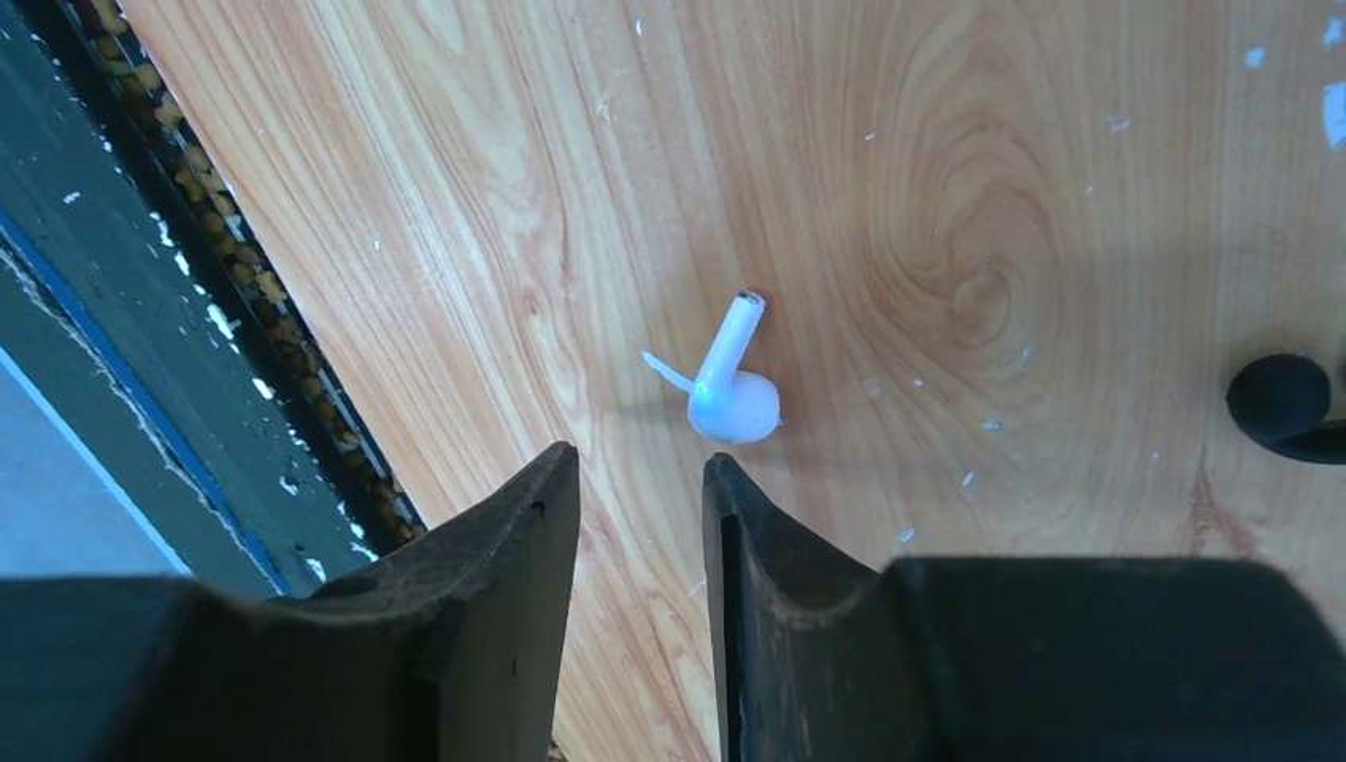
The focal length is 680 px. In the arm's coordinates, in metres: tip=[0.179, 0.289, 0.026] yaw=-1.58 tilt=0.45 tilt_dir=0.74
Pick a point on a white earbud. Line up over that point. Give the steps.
White earbud: at (730, 396)
Where the gripper would land: (659, 424)
Error right in the image ≈ 0.018 m
Error up in the image ≈ 0.016 m
Image right, in the arm's axes = (cos(yaw), sin(yaw)) = (cos(-1.58), sin(-1.58)) = (-0.009, -1.000)
Image up, in the arm's axes = (-sin(yaw), cos(yaw)) = (1.000, -0.009)
Move = error right × image right + error up × image up = 0.018 × (-0.009, -1.000) + 0.016 × (1.000, -0.009) = (0.016, -0.018) m
Target = tip + move = (0.179, 0.289) + (0.016, -0.018) = (0.195, 0.271) m
Distance to move = √(0.016² + (-0.018)²) = 0.024 m
Already lined up (within 0.02 m)? 0.024 ≥ 0.02, so no
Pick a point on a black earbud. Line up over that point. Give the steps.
Black earbud: at (1278, 397)
Where the gripper would land: (659, 424)
Error right in the image ≈ 0.106 m
Error up in the image ≈ 0.035 m
Image right, in the arm's axes = (cos(yaw), sin(yaw)) = (cos(-1.58), sin(-1.58)) = (-0.009, -1.000)
Image up, in the arm's axes = (-sin(yaw), cos(yaw)) = (1.000, -0.009)
Move = error right × image right + error up × image up = 0.106 × (-0.009, -1.000) + 0.035 × (1.000, -0.009) = (0.034, -0.106) m
Target = tip + move = (0.179, 0.289) + (0.034, -0.106) = (0.213, 0.183) m
Distance to move = √(0.034² + (-0.106)²) = 0.111 m
Already lined up (within 0.02 m)? 0.111 ≥ 0.02, so no
